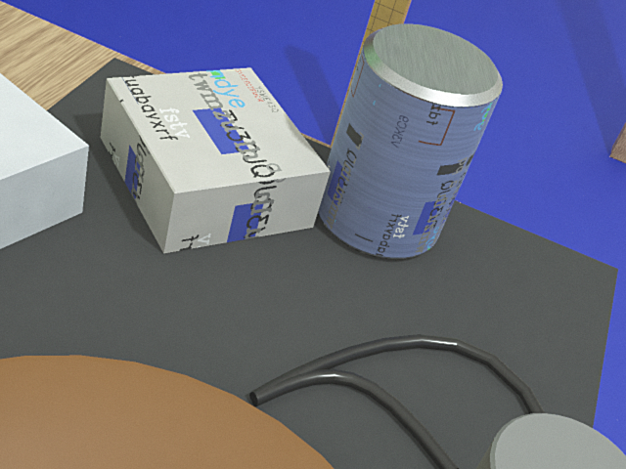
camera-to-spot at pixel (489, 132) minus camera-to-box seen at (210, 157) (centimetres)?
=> About 167.6 cm
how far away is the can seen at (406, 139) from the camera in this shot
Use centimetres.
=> About 45.7 cm
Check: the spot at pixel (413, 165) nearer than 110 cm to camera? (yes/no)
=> Yes
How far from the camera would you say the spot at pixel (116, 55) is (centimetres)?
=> About 60.4 cm
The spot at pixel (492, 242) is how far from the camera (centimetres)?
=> About 54.7 cm
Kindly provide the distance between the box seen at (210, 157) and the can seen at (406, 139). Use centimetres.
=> About 10.1 cm
